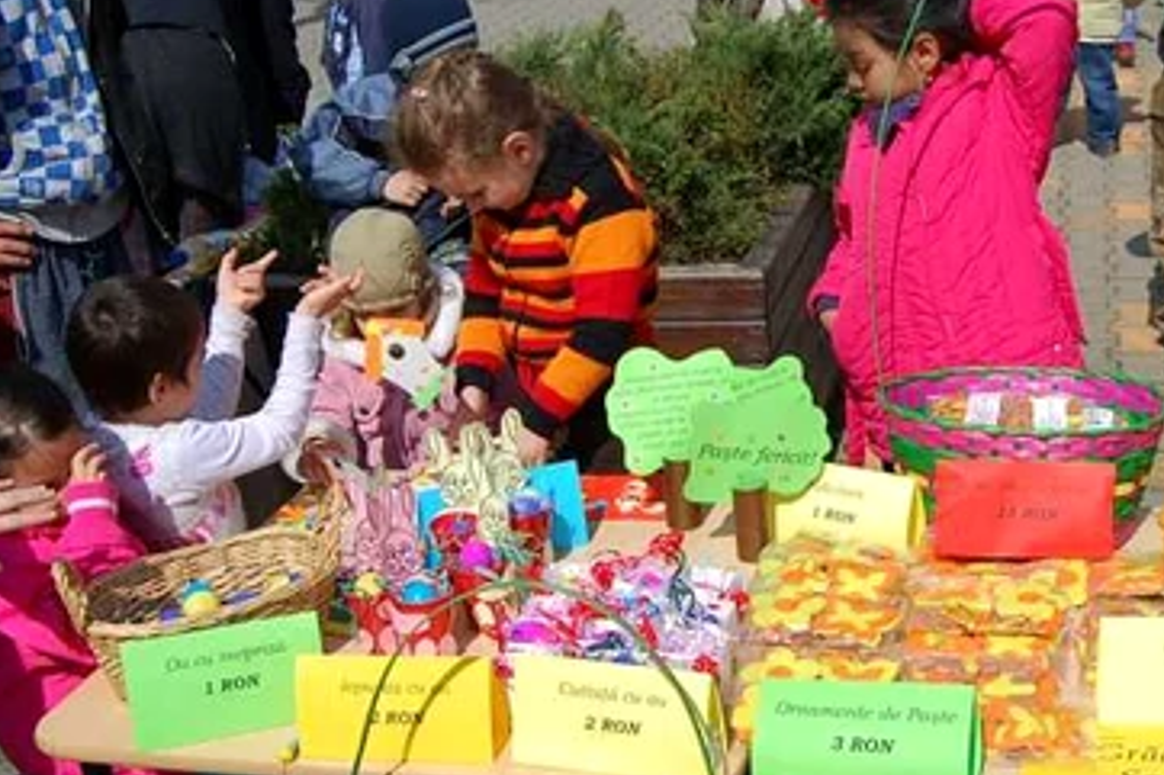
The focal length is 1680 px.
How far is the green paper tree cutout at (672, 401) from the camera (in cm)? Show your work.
Endpoints: (607, 391), (727, 391)
Real size ~ 20.3 cm
Size in pixels = 727 - 607 = 120 px
Depth = focal length * real size / size in pixels = 1680 * 20.3 / 120 = 284.2 cm
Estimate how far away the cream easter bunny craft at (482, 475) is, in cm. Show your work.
Endpoints: (482, 422), (482, 536)
Real size ~ 18.9 cm
Size in pixels = 536 - 422 = 114 px
Depth = focal length * real size / size in pixels = 1680 * 18.9 / 114 = 278.5 cm
